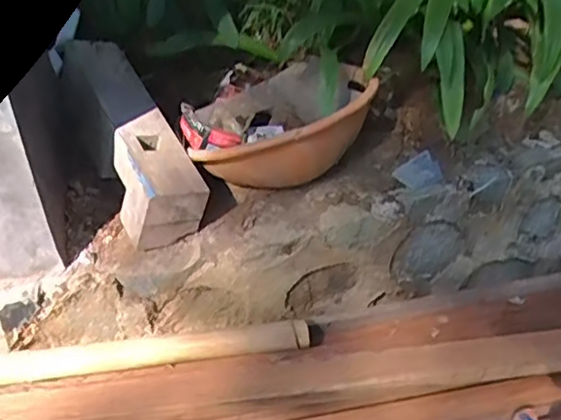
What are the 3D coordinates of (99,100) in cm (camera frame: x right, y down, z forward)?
(-35.6, -21.7, 117.9)

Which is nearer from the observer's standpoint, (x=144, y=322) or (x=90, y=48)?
(x=144, y=322)

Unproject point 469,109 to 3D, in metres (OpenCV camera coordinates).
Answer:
(0.385, -0.206, 1.217)

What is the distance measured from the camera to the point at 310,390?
104.8cm

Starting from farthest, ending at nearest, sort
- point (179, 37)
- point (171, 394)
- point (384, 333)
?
point (179, 37)
point (384, 333)
point (171, 394)

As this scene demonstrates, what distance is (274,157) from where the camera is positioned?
110.9 centimetres

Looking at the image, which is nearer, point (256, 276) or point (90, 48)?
point (256, 276)

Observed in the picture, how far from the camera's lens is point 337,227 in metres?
1.163

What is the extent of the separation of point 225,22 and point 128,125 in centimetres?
37.8

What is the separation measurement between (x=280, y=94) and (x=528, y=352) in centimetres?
73.0

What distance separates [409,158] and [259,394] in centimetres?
57.9

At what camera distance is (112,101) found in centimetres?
117.9

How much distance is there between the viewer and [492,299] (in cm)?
132.6

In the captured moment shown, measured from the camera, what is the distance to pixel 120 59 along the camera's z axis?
1.275m

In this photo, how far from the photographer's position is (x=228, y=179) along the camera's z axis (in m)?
1.173

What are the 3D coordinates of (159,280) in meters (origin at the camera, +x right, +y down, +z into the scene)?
(-0.224, 0.130, 1.108)

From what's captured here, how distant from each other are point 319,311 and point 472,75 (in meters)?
0.587

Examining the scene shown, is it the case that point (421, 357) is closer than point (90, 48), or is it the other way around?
point (421, 357)

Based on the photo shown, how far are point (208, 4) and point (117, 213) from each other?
51.4cm

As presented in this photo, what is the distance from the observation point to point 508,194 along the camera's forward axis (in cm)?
121.3

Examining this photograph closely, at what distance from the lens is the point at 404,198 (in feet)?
3.866

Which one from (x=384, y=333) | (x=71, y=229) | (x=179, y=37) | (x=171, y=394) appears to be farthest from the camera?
(x=179, y=37)

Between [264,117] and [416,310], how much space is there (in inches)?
20.49
